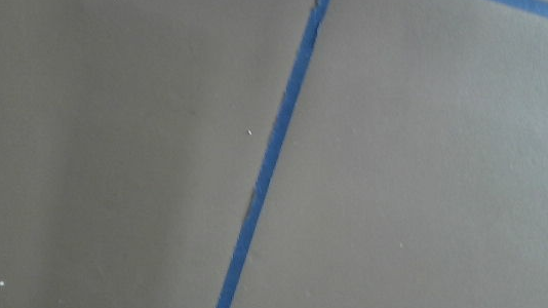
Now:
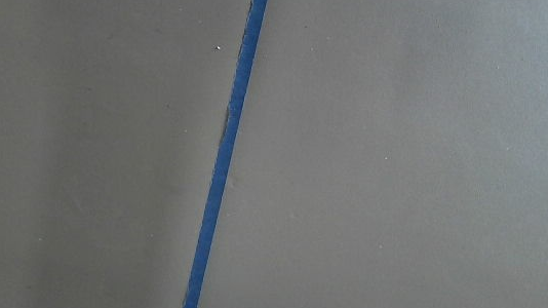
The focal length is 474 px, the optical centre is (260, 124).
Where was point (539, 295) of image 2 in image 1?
out of view
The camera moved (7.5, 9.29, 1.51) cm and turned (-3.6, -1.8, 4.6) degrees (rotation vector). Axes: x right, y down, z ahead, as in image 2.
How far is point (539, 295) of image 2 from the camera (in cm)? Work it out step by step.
Match in image 1: out of view, so can't triangulate
Estimated depth ≈ 33.8 cm
